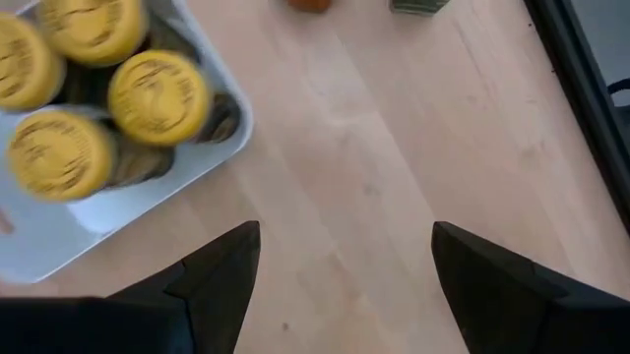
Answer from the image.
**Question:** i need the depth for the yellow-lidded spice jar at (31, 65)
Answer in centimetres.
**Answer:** ~16.1 cm

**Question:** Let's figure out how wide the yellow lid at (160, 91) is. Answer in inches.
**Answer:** ~2.0 in

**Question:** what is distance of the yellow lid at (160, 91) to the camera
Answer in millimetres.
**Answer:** ~165 mm

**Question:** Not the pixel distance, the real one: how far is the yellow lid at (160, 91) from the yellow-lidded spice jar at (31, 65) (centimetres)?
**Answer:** ~6.5 cm

